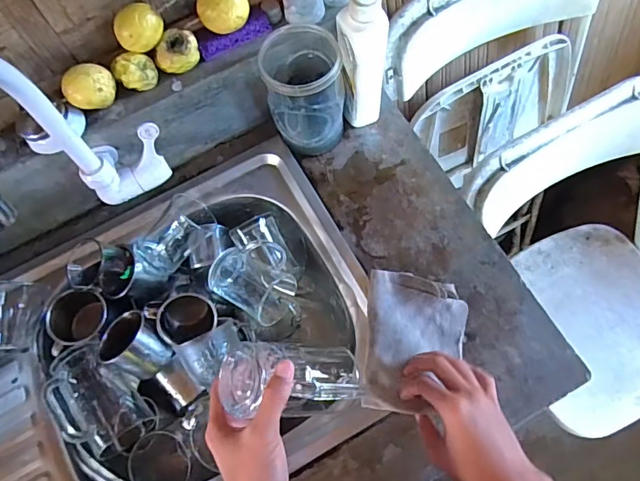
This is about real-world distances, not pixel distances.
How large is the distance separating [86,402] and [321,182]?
0.410m

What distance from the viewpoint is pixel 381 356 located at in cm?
53.5

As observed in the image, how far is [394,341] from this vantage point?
0.538 meters

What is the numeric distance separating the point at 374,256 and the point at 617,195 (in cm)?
102.0

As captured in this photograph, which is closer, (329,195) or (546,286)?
(329,195)

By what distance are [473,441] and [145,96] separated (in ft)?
1.755

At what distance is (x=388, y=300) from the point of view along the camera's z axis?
0.555 m

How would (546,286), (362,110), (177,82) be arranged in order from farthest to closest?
(546,286) → (362,110) → (177,82)

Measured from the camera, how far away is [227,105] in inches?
24.89

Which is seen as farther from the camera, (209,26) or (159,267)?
(159,267)

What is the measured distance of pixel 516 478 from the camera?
41.3 centimetres

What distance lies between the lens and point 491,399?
47.9cm

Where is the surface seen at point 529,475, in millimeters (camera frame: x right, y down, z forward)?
(191, 214, 420)

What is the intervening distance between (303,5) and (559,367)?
532mm

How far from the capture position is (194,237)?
26.27 inches

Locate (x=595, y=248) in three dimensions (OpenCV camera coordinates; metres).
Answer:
(0.629, 0.018, 1.039)

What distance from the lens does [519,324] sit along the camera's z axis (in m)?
0.554

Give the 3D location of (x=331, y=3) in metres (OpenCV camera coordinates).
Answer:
(0.016, -0.312, 0.609)

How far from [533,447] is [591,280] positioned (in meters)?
0.544

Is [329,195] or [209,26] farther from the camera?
[329,195]

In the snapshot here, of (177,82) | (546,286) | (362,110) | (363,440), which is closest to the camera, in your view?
(363,440)

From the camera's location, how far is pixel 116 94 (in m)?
0.574

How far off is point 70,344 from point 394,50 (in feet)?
1.986
